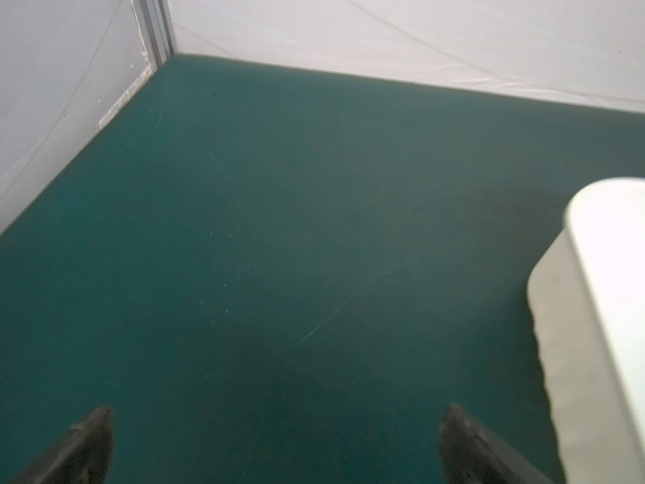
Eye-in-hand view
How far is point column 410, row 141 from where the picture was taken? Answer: About 334 millimetres
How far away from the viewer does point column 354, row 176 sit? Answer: About 299 millimetres
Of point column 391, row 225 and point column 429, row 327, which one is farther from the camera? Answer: Point column 391, row 225
